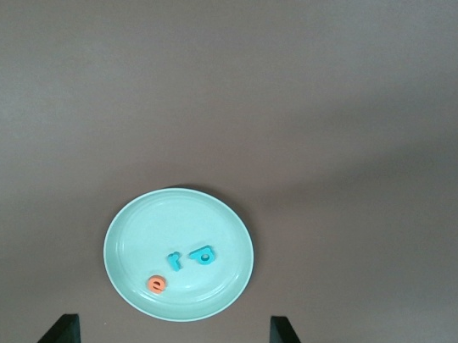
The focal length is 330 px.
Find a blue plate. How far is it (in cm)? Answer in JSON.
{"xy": [175, 236], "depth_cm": 44.5}
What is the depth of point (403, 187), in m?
0.414
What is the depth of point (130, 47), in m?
0.372
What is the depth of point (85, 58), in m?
0.378
